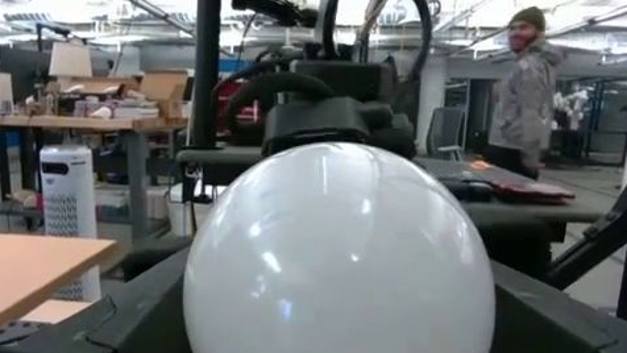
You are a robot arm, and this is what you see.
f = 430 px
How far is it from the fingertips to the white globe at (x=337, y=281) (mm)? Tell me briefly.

The straight-line distance between the gripper tips and the white globe at (x=337, y=281) is 40 millimetres.

